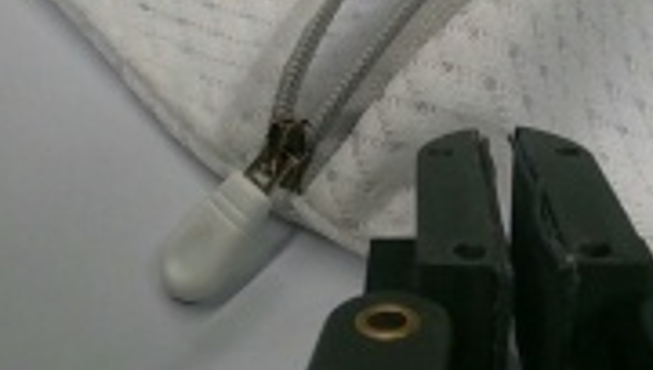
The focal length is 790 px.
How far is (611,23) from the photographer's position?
12.8 centimetres

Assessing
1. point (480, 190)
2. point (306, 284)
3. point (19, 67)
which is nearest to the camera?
point (480, 190)

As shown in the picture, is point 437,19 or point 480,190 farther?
point 437,19

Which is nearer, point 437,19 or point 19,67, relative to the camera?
point 437,19

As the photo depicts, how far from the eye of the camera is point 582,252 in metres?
0.074

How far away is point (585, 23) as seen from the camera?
12.6 cm

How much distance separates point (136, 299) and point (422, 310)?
59 mm

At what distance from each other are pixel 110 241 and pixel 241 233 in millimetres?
22

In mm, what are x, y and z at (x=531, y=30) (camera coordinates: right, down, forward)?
(33, -25, 122)

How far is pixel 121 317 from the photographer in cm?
11.7

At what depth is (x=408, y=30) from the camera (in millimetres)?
121

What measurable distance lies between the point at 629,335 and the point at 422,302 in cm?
1.9

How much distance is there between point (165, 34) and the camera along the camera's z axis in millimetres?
145

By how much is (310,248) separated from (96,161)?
0.155ft

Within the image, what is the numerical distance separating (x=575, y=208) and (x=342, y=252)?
33mm

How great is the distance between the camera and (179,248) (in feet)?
0.390

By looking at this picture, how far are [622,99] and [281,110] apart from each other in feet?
0.175

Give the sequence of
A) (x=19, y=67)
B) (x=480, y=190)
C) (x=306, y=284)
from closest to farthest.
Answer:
(x=480, y=190) < (x=306, y=284) < (x=19, y=67)

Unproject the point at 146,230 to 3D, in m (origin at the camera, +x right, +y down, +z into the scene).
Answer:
(-0.027, 0.007, 0.125)

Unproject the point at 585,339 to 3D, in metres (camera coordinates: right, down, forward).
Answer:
(0.024, 0.014, 0.072)

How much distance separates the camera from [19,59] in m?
0.146

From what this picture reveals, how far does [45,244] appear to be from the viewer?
12.5 cm

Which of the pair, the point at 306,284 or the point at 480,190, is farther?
the point at 306,284
